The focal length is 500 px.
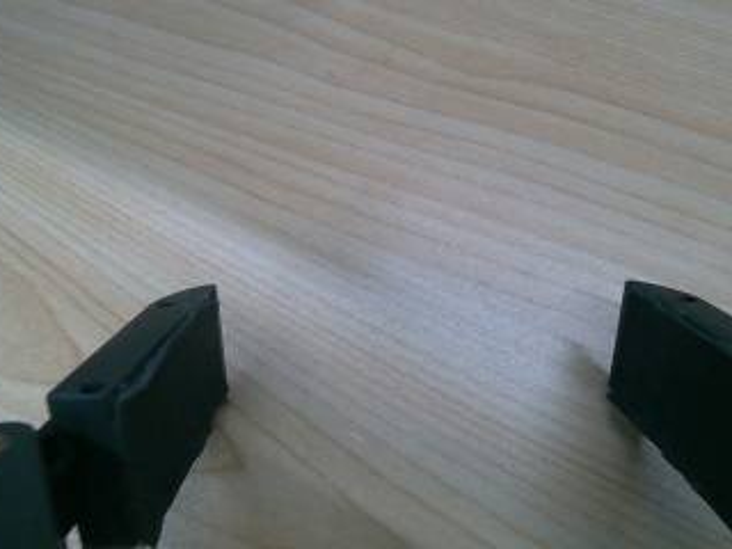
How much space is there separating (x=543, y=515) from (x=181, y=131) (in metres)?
0.128

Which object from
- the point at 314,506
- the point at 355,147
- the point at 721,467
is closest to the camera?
the point at 721,467

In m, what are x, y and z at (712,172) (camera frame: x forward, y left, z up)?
(0.129, -0.092, 0.027)

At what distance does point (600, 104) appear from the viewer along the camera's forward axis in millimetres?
142

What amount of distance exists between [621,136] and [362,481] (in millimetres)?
113

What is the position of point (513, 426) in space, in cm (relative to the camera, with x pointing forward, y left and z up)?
(9.9, -3.0, -3.0)

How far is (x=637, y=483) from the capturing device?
9.3 centimetres

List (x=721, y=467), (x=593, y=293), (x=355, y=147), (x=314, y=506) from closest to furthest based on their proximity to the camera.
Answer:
(x=721, y=467) → (x=314, y=506) → (x=593, y=293) → (x=355, y=147)

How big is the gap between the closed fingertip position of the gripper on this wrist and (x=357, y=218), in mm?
27

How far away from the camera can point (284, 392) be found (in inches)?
4.04

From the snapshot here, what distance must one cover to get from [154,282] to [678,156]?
138 millimetres

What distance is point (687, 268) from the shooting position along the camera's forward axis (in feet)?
0.378

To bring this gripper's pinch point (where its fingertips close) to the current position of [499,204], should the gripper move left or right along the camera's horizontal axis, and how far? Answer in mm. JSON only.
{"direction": "right", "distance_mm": 23}

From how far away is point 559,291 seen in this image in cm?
11.3

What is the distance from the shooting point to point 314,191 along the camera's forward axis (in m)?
0.128

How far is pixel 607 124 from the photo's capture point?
138 mm

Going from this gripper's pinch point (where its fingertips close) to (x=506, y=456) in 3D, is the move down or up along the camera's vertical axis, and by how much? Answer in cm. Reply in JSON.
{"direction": "down", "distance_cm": 2.9}

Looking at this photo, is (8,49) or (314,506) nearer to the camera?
(314,506)

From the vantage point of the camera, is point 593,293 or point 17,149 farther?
point 17,149

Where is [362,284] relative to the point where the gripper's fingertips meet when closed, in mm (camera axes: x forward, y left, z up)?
(2, 12, 4)

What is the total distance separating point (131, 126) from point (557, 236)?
11.8 centimetres

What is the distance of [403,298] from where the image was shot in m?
0.113

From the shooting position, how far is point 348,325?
0.360 feet

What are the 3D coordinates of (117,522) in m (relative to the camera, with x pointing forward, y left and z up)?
(0.061, 0.030, -0.030)

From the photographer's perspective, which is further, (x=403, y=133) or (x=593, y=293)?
(x=403, y=133)

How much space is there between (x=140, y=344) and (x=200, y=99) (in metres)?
0.099

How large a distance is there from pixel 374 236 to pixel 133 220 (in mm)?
60
